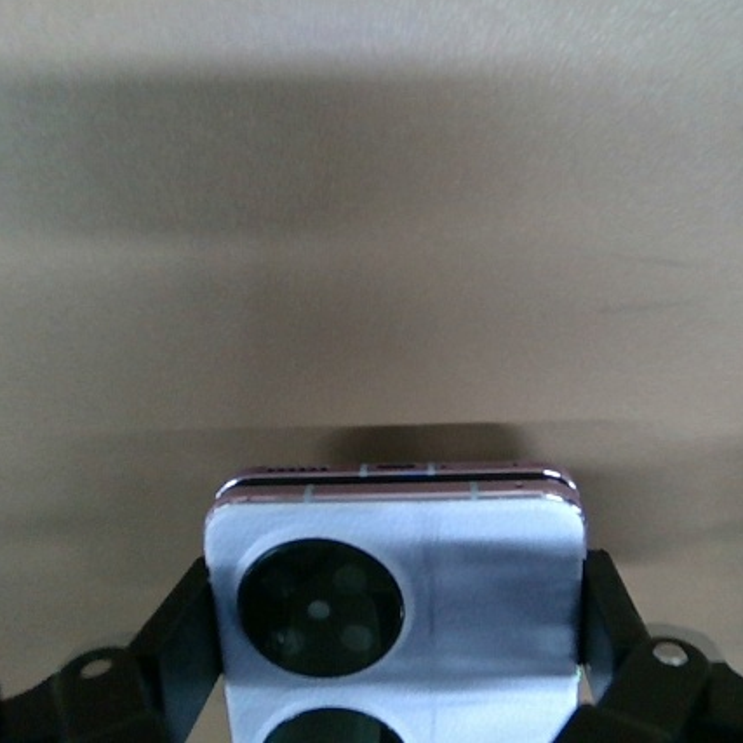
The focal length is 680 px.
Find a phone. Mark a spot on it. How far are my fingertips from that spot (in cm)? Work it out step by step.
Where the fingertips would meet: pixel (403, 573), depth ≈ 16.4 cm
Phone: pixel (399, 595), depth ≈ 12.6 cm
Ahead = object depth - fingertip depth = 12.6 - 16.4 = -3.8 cm
Right of the fingertips ≈ 0.2 cm
Down from the fingertips ≈ -1.0 cm
Distance = sqrt(ahead^2 + right^2 + down^2) = sqrt((-3.8)^2 + 0.2^2 + (-1.0)^2) = 3.9 cm
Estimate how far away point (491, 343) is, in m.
0.149
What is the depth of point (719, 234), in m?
0.142
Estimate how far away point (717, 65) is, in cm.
13.1
